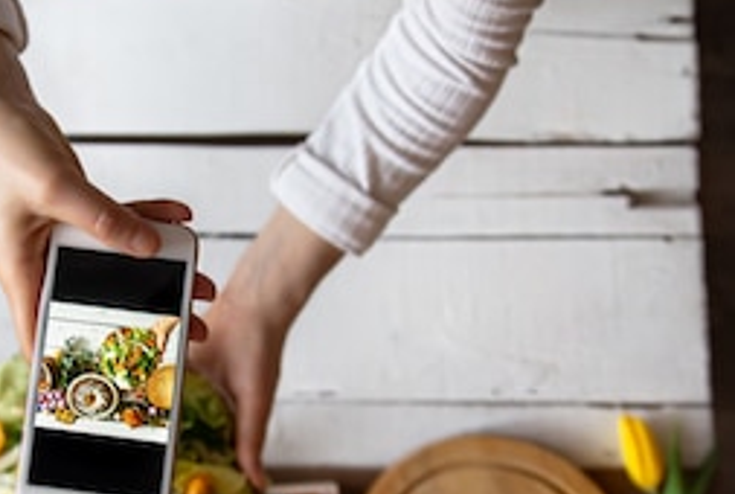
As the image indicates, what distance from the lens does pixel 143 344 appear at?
2.60ft

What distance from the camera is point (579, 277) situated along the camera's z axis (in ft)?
4.29

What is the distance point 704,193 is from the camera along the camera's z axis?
6.20 feet

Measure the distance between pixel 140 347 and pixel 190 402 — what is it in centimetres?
23

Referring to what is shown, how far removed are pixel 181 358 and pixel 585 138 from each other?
0.67m

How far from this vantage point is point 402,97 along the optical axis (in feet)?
3.18

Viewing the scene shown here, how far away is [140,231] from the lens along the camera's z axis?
783 millimetres

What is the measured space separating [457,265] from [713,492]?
12.5 inches

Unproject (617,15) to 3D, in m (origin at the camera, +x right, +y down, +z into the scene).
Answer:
(0.24, -0.22, 1.37)

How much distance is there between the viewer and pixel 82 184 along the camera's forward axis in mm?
787

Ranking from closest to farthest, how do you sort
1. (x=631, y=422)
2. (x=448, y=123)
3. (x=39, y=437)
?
1. (x=39, y=437)
2. (x=448, y=123)
3. (x=631, y=422)

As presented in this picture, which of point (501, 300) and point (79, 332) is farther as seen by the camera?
point (501, 300)

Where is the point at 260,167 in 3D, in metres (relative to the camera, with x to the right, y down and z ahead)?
(-0.10, -0.08, 1.28)

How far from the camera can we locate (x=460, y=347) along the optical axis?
128 centimetres

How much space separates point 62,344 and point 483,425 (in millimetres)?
572

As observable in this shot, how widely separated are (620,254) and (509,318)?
126mm

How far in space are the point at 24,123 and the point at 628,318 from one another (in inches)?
27.7

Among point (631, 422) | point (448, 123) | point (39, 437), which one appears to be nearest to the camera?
point (39, 437)

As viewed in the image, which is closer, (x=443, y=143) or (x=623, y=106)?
(x=443, y=143)

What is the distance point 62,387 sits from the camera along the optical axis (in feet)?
2.56

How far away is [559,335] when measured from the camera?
1294 millimetres

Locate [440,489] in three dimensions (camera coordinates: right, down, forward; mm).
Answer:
(66, 222, 1212)

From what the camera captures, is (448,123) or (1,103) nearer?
(1,103)
